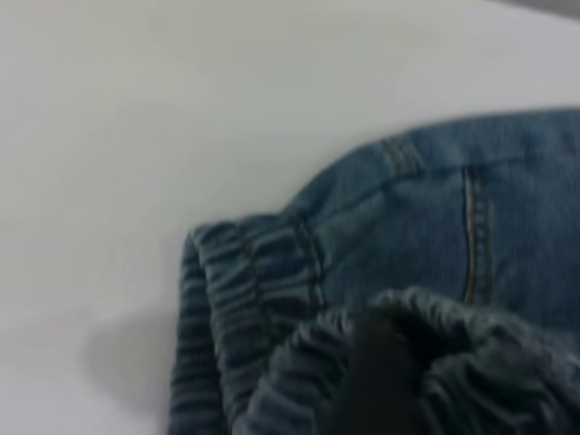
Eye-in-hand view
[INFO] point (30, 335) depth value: 0.197 metres
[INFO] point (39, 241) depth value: 0.208 metres
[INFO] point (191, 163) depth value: 0.232 metres
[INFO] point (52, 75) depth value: 0.234 metres
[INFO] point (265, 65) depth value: 0.257 metres
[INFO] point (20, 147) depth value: 0.220 metres
